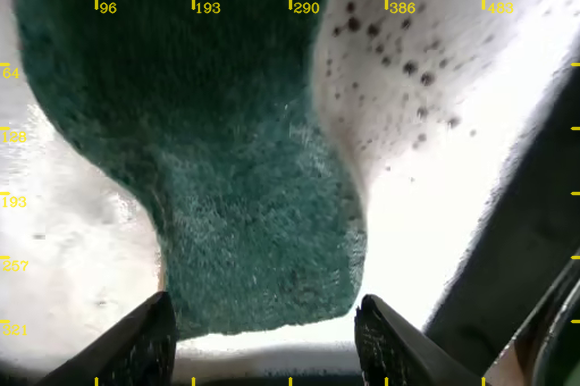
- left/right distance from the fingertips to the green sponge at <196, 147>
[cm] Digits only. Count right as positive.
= -1.7
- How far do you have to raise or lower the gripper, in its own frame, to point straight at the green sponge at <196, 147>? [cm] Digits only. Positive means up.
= +3.8
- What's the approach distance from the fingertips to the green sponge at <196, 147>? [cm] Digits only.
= 1.9
